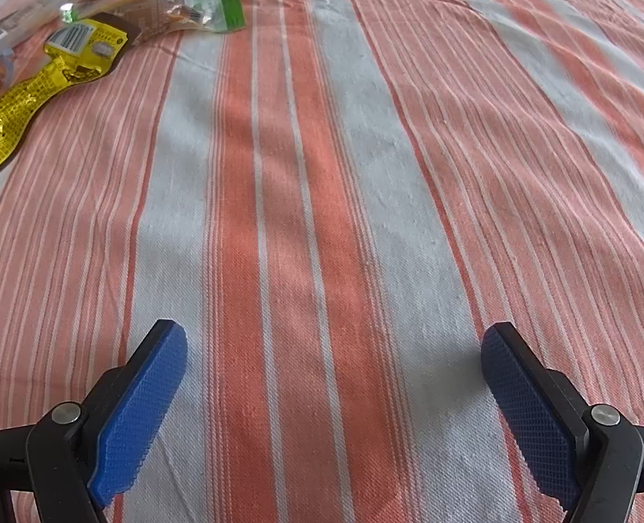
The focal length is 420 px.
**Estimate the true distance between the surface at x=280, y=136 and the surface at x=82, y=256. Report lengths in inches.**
About 3.6 in.

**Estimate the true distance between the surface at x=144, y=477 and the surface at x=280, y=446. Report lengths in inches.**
About 1.6 in.

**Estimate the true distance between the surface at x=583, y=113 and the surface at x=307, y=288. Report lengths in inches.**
About 6.5 in.

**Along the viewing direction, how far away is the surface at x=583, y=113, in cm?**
About 17.3 cm.

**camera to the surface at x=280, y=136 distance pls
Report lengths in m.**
About 0.166 m.

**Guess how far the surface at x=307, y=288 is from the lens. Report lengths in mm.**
About 131 mm.

